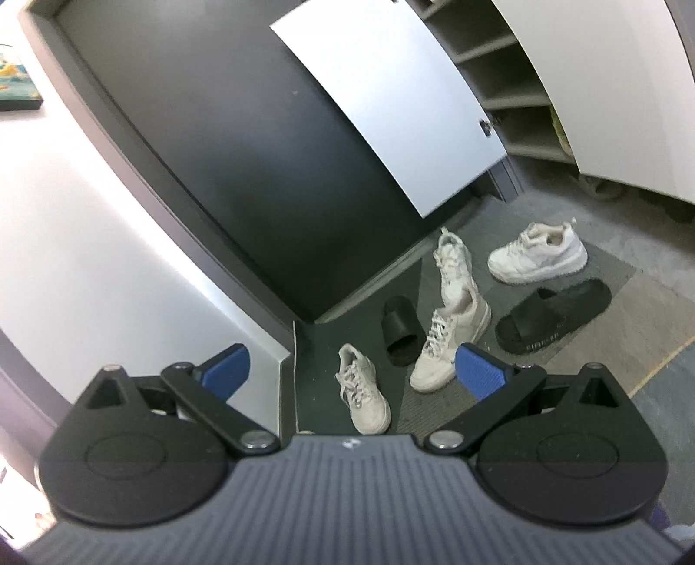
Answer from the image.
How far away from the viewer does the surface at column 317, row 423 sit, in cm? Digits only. 87.3
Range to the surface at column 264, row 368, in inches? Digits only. 40.9
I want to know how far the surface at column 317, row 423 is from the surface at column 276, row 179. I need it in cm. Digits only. 83.2
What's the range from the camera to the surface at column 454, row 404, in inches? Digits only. 25.7
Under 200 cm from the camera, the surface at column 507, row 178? yes
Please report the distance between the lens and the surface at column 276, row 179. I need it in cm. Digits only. 110.9
